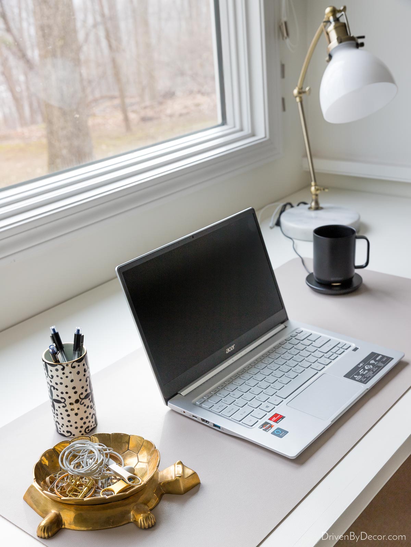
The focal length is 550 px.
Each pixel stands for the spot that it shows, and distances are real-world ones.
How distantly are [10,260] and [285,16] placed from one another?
1.06 m

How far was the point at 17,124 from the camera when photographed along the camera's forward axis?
1289 millimetres

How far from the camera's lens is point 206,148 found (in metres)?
1.49

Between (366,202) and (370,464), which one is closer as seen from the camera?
(370,464)

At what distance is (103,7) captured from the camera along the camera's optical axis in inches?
54.8

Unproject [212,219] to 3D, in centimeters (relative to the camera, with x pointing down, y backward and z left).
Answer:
(-15, -154, -2)

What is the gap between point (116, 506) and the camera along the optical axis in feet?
2.01

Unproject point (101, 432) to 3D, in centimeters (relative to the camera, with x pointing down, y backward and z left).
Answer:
(22, -76, 15)

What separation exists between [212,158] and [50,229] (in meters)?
0.52

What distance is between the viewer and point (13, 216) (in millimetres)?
1119

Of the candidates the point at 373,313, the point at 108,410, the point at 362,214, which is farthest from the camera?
the point at 362,214

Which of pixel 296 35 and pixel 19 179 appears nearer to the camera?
pixel 19 179

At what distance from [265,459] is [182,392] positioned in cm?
17

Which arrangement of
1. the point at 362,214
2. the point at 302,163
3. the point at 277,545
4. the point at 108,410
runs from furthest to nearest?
the point at 302,163, the point at 362,214, the point at 108,410, the point at 277,545

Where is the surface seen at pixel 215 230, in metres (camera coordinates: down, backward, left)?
(-0.07, -0.89, -0.02)

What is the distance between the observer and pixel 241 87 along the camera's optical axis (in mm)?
1618

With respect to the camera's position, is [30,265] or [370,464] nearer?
[370,464]

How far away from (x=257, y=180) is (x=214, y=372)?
0.93 metres

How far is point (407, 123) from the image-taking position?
1.58 metres

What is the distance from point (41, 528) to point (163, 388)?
0.25 metres

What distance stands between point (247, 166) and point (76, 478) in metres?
1.10

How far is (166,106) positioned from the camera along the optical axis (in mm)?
1665

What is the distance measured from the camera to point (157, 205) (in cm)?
133
